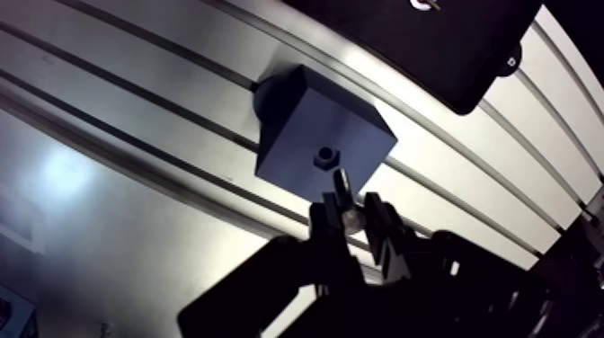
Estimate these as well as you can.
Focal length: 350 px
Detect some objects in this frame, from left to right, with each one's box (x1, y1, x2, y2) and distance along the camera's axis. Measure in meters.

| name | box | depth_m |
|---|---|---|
| dark blue box | [254, 66, 397, 201] | 0.224 |
| black hex nut | [314, 147, 340, 171] | 0.243 |

